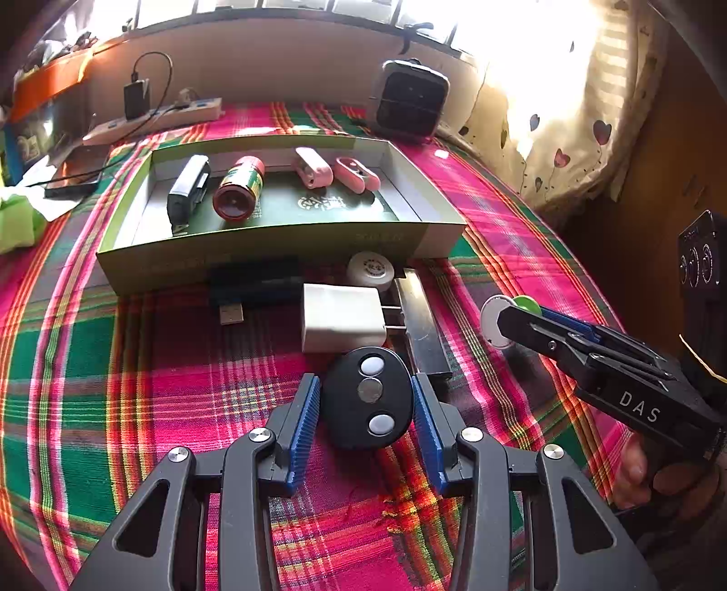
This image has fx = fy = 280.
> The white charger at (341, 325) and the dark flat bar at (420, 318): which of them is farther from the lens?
dark flat bar
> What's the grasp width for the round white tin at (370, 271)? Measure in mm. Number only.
28
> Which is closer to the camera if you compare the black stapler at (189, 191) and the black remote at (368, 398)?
black remote
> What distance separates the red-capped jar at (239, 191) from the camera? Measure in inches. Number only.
6.4
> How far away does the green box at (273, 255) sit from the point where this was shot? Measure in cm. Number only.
14.9
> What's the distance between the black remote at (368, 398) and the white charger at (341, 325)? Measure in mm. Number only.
36
